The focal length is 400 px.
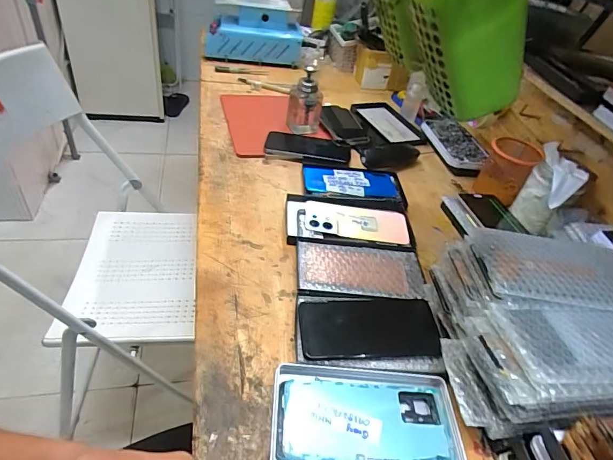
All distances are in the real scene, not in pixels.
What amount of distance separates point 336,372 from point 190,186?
153.6 centimetres

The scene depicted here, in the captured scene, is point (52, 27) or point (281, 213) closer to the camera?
point (281, 213)

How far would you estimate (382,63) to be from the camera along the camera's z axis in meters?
0.989

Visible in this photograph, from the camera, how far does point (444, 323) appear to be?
476 mm

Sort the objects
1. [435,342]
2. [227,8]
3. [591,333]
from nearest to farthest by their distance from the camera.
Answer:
[591,333], [435,342], [227,8]

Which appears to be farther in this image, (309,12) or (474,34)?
(309,12)

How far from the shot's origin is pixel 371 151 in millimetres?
721

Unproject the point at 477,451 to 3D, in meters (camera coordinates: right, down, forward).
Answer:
(0.166, 0.216, 0.390)

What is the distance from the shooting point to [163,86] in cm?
224.7

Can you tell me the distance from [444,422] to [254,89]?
0.781 metres

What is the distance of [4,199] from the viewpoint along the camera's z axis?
1.294 meters

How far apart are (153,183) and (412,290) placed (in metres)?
1.531

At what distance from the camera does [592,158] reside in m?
0.595

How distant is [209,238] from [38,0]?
124.7cm

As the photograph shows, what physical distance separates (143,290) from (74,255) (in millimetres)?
657

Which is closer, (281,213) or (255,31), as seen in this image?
(281,213)

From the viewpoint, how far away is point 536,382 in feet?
1.081

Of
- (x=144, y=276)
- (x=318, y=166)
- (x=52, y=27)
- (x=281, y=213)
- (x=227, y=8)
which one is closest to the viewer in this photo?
(x=281, y=213)

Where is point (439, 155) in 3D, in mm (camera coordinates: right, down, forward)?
(263, -146, 806)

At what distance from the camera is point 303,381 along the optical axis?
41.1cm

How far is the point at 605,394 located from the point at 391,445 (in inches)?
7.34

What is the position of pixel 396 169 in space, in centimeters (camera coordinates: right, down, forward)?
(16.6, -11.1, 75.5)

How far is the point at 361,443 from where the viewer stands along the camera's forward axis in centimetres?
37.3
